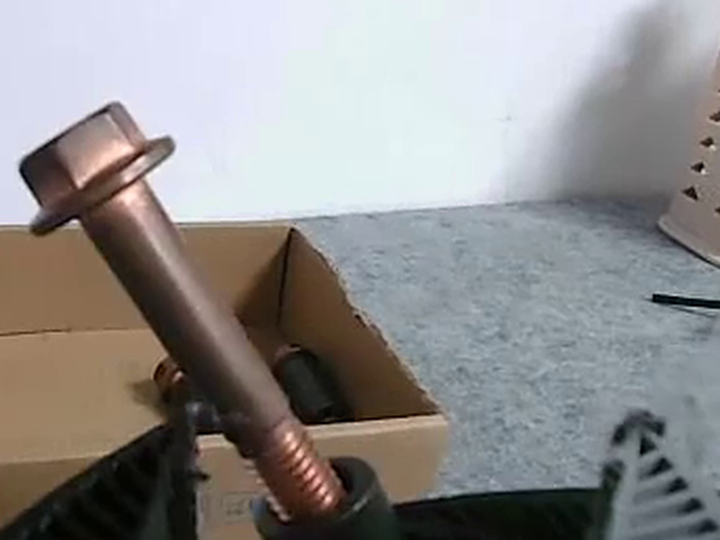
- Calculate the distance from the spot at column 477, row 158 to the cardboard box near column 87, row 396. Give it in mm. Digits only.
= 322
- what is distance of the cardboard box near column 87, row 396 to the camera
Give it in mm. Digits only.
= 358
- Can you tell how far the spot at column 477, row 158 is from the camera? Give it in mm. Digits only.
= 599
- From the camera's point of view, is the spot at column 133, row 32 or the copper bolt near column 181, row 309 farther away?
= spot at column 133, row 32
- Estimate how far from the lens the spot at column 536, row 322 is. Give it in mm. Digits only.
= 481
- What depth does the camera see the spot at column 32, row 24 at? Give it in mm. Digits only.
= 428
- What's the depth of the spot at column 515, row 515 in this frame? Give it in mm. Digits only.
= 149
